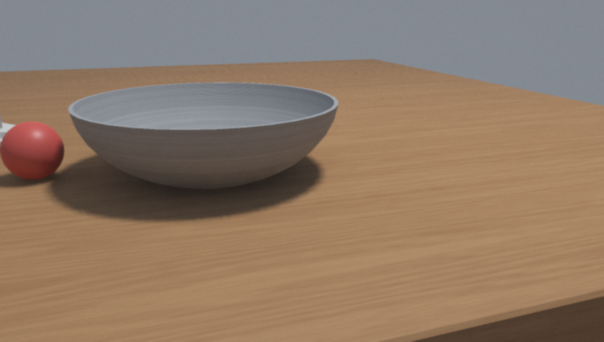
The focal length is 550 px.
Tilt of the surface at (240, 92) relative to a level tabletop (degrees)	76°
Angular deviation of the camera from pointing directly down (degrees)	73°
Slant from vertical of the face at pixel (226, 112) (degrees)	39°
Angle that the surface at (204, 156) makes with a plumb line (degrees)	27°
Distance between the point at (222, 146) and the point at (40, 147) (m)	0.150 metres
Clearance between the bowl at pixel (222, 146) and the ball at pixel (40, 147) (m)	0.019 metres
